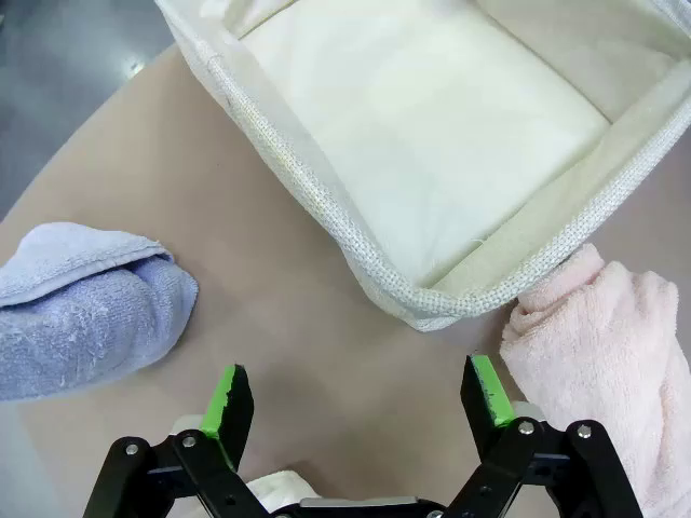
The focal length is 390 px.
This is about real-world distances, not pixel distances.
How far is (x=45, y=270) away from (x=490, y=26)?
33.4cm

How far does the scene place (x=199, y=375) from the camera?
10.11 inches

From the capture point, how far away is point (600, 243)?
227 mm

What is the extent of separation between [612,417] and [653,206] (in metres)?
0.173

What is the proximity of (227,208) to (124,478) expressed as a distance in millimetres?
215

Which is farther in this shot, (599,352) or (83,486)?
(83,486)

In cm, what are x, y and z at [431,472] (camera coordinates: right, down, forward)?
(5.7, 13.7, 22.8)

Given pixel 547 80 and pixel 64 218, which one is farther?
pixel 64 218

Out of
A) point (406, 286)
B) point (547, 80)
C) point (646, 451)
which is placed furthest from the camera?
point (547, 80)

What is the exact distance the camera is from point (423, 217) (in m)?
0.240

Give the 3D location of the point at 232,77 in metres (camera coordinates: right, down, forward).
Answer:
(-0.043, -0.071, 0.134)

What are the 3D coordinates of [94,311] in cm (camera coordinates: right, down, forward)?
(-12.1, 2.3, 16.2)

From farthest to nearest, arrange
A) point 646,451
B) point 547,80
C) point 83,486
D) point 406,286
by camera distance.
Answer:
point 83,486
point 547,80
point 646,451
point 406,286

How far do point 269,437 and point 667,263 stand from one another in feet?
1.024

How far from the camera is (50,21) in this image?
161.4 cm

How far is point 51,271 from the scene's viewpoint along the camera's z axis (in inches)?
6.08

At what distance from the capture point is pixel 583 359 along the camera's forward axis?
0.499 feet

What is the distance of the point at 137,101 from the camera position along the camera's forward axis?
292 mm

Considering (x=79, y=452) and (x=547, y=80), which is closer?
(x=547, y=80)

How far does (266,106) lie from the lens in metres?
0.139

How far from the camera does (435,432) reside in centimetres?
23.1

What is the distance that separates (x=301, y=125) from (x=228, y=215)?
0.265 ft

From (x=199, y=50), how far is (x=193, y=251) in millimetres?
159
